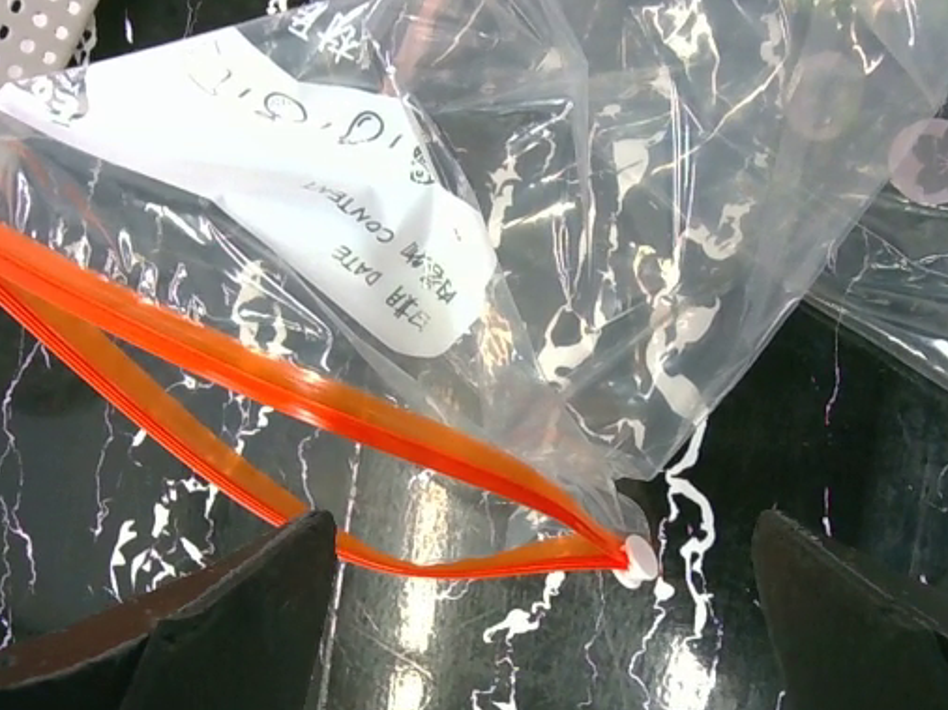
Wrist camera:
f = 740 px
The approach depth from the fingertips to the white perforated basket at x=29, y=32 is about 22 centimetres.
The side-to-side move that centers the gripper on the white perforated basket is 20 centimetres to the left.
